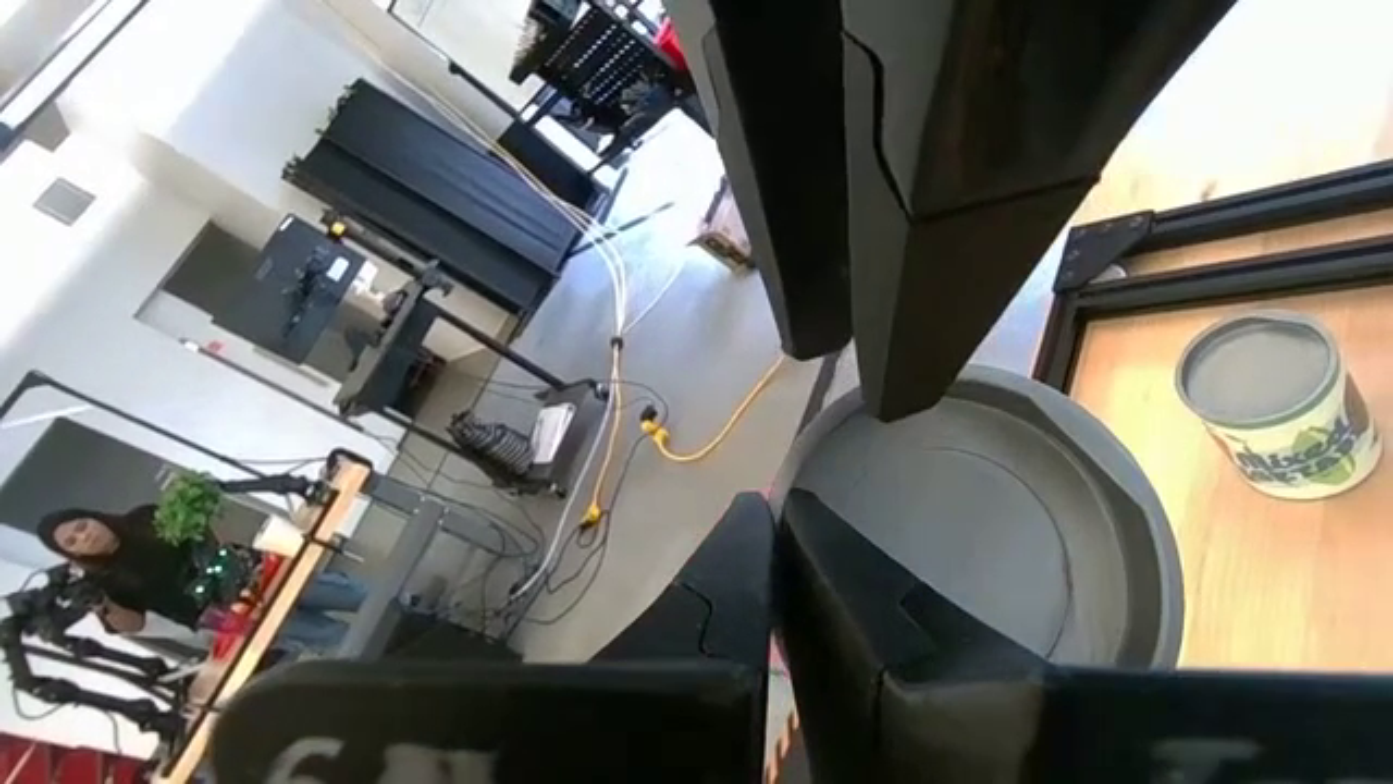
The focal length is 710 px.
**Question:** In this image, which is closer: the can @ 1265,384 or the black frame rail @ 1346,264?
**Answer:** The can, it seems.

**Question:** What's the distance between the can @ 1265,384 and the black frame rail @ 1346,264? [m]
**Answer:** Around 0.132 metres.

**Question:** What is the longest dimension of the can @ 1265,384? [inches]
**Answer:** About 4.0 inches.

